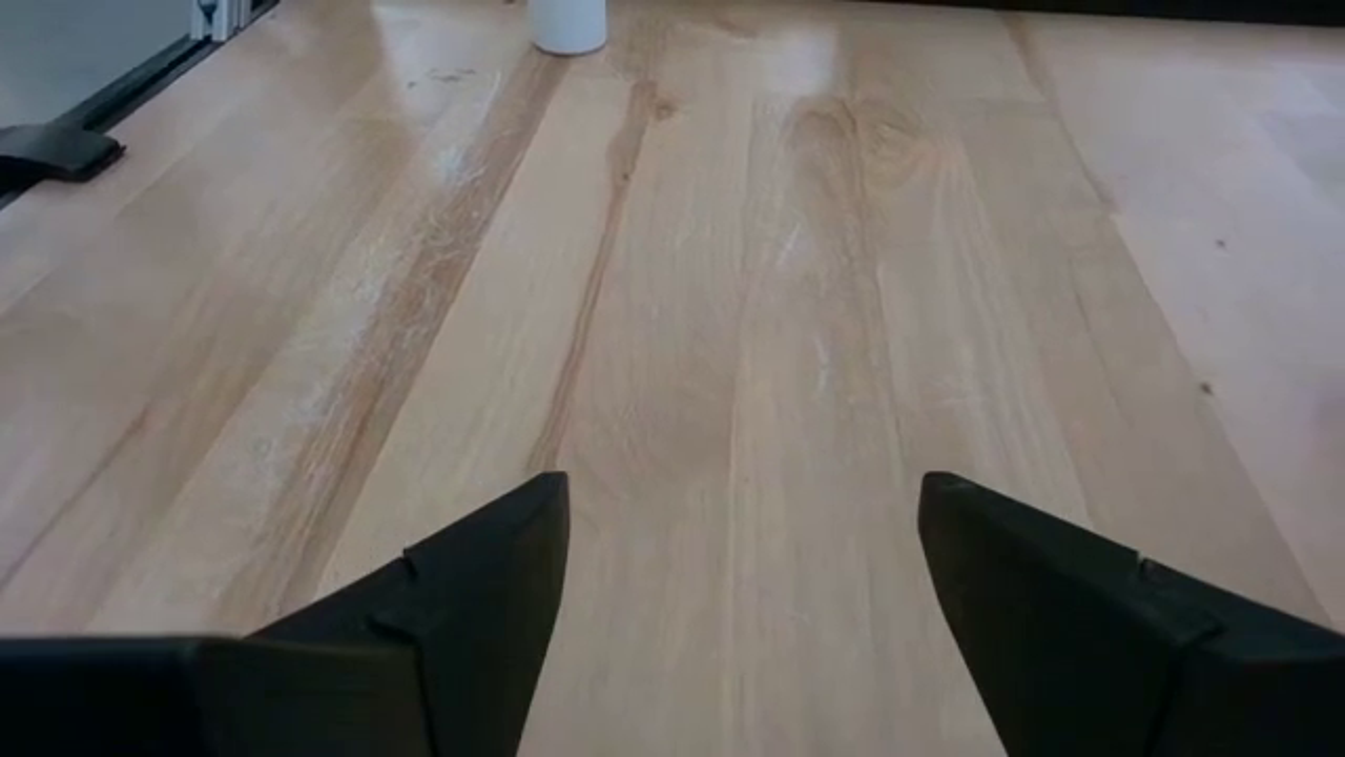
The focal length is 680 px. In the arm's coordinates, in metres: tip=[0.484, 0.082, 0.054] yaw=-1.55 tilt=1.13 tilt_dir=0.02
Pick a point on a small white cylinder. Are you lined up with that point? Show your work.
Small white cylinder: pixel (568, 41)
Where the gripper would land, going straight down: (723, 645)
Gap right in the picture ≈ -0.067 m
Gap up in the picture ≈ 0.301 m
Picture right, in the arm's axes = (cos(yaw), sin(yaw)) = (cos(-1.55), sin(-1.55)) = (0.021, -1.000)
Picture up, in the arm's axes = (-sin(yaw), cos(yaw)) = (1.000, 0.021)
Move = gap right × picture right + gap up × picture up = -0.067 × (0.021, -1.000) + 0.301 × (1.000, 0.021) = (0.300, 0.073) m
New position = tip + move = (0.484, 0.082) + (0.300, 0.073) = (0.784, 0.155) m
Length of the move = √(0.300² + 0.073²) = 0.309 m
Lined up (within 0.02 m)? 0.309 ≥ 0.02, so no
